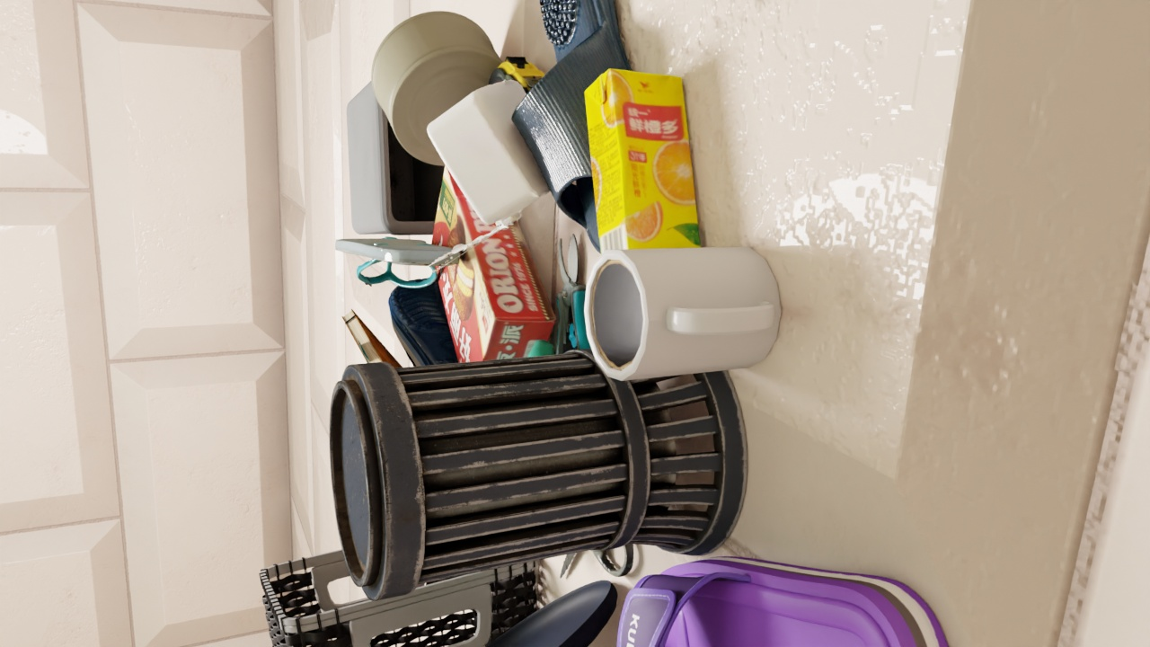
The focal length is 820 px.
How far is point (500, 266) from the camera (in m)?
0.777
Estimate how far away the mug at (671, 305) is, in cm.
47.3
